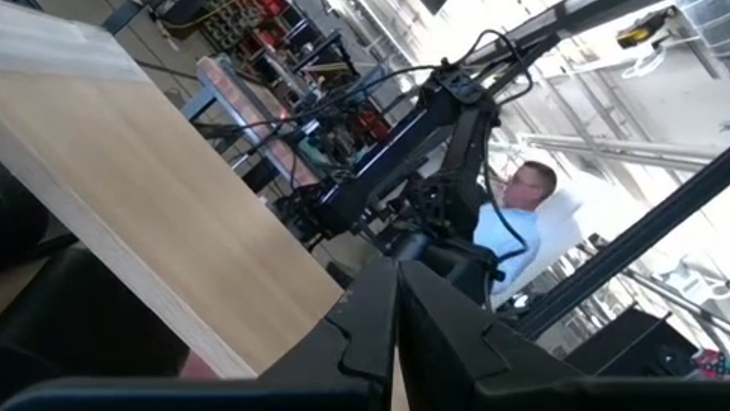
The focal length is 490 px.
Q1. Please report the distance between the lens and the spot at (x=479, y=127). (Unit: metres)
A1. Roughly 0.779 metres.

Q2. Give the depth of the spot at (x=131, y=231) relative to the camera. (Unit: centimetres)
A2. Roughly 15.8 centimetres.

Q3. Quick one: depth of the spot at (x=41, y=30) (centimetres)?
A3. Roughly 18.4 centimetres.

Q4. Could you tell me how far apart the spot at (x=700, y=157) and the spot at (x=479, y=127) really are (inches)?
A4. Roughly 159.8 inches.

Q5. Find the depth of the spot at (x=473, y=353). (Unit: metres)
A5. Roughly 0.065 metres.

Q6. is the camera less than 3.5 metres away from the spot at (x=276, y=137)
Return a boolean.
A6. True

